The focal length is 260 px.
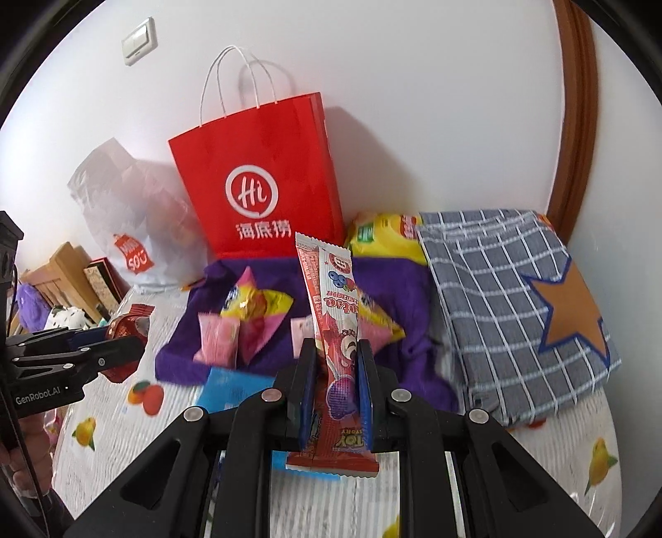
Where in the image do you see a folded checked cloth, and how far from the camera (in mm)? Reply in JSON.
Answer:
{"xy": [516, 298], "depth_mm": 288}

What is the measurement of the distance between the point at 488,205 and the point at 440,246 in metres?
0.20

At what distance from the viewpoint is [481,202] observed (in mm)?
419

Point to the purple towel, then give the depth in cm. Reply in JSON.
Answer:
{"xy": [393, 282], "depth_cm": 35.6}

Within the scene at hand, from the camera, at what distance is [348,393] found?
3.86 inches

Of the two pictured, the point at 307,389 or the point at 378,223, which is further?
the point at 378,223

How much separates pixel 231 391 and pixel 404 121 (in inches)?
17.17

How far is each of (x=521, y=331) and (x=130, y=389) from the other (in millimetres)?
564

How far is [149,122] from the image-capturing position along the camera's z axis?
1.067ft

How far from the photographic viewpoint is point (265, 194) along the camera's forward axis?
333 mm

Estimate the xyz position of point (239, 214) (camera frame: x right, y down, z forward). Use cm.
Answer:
(-14.8, -10.3, 36.1)

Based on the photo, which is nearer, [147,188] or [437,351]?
[437,351]

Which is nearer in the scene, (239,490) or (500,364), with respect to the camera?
(239,490)

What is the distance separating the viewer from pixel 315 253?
13.1 centimetres

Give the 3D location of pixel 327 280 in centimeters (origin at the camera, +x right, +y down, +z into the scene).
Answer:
(-0.4, 0.0, 12.5)

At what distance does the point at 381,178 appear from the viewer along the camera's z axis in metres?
0.42

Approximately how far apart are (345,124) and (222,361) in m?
0.39

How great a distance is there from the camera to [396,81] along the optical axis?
0.29 m

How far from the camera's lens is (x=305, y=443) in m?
0.07
